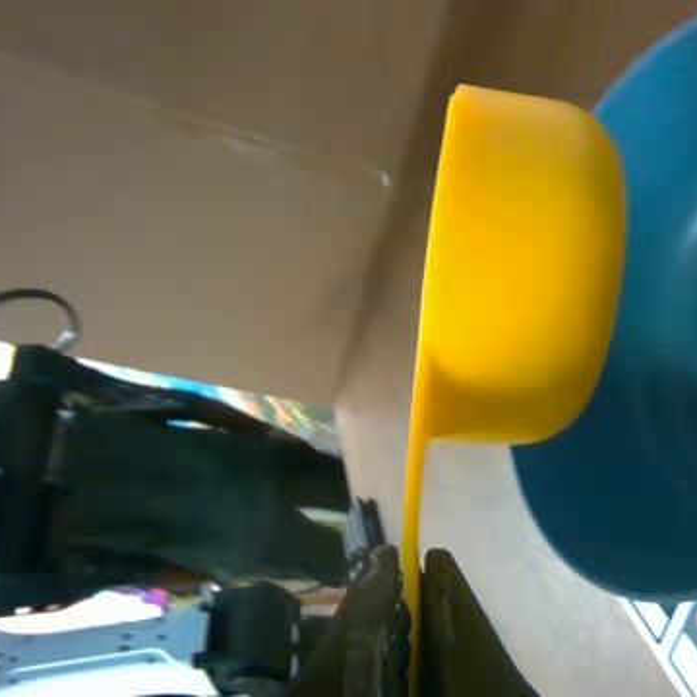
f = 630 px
Prompt: What move do the gripper fingers need, in their own frame, to reach the yellow scoop at column 529, row 196? [cm]
Response: right 1.7 cm, then up 5.2 cm, then forward 2.6 cm

